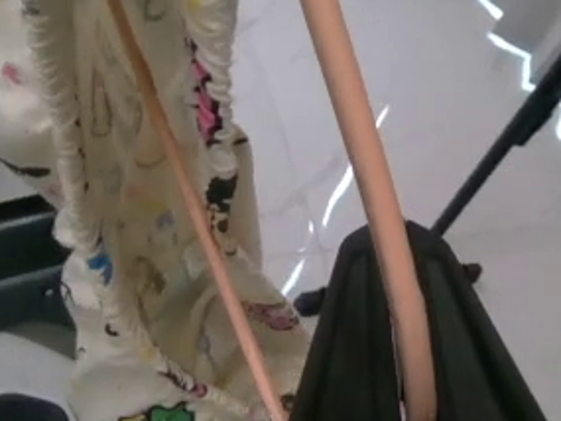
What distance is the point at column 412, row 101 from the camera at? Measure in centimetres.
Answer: About 154.2 cm
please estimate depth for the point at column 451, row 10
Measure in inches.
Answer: About 69.5 in
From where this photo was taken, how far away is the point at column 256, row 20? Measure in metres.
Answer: About 1.578 m
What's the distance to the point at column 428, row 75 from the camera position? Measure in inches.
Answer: About 63.2 in
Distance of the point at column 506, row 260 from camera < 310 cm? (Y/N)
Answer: Y
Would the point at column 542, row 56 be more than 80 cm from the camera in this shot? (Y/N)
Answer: Y
